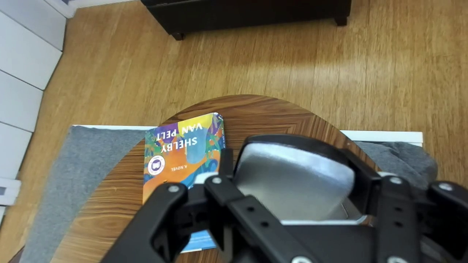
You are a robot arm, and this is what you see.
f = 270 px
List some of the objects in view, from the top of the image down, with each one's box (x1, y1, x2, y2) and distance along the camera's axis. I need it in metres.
1. white drawer cabinet: [0, 0, 66, 50], 2.264 m
2. white drawer cabinet: [0, 12, 62, 90], 2.125 m
3. white drawer cabinet: [0, 71, 43, 132], 2.082 m
4. colorful paperback book: [143, 113, 226, 252], 0.487 m
5. white drawer cabinet: [0, 123, 32, 179], 2.020 m
6. gray fabric cushion: [20, 126, 145, 263], 1.221 m

